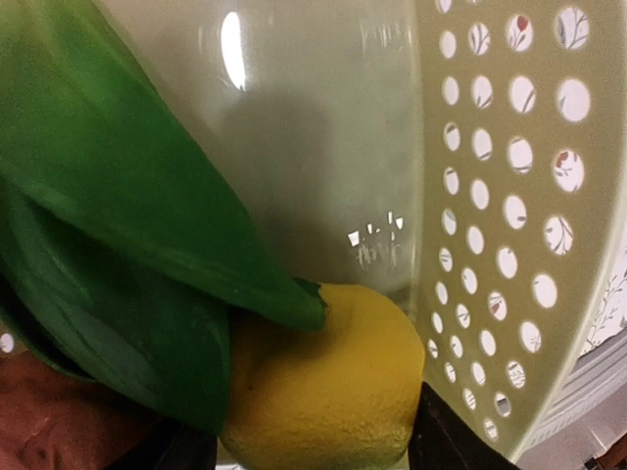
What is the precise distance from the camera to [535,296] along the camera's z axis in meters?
0.071

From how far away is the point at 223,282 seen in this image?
6.6 cm

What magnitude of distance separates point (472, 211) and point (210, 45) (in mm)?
100

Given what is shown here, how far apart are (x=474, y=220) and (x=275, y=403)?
0.077 m

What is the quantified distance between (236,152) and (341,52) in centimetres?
5.0

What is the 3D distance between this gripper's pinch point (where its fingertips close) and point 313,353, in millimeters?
26

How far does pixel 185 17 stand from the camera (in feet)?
0.295

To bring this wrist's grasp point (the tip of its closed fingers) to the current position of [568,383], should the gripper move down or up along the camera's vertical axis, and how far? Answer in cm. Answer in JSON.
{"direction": "down", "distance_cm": 9.0}

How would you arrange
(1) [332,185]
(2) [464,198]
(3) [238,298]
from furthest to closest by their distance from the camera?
1. (1) [332,185]
2. (2) [464,198]
3. (3) [238,298]

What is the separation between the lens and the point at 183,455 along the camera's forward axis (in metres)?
0.064

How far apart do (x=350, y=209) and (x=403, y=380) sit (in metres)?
0.066

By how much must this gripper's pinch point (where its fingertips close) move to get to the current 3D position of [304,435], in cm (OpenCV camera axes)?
(-0.2, -0.3, -2.4)

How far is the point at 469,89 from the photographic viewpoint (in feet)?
0.272

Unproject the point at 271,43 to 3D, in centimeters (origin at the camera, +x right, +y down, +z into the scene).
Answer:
(-1.3, -6.2, 9.8)

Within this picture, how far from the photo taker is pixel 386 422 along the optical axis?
73 millimetres

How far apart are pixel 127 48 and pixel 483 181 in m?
0.120

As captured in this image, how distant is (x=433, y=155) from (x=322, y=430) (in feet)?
0.312

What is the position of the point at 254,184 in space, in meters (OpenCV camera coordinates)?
(-0.020, -0.016, 0.115)

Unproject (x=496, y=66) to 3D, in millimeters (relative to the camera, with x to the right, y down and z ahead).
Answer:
(47, -42, 69)

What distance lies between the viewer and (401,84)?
10.9 centimetres

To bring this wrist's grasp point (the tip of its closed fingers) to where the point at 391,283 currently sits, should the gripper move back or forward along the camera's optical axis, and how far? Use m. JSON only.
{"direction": "forward", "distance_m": 0.047}

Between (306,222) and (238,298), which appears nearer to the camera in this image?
(238,298)

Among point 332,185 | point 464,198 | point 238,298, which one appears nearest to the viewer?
point 238,298

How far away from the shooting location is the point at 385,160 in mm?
118

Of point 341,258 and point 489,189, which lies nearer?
point 489,189

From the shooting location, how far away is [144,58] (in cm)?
9.3

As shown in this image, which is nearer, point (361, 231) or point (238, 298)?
point (238, 298)
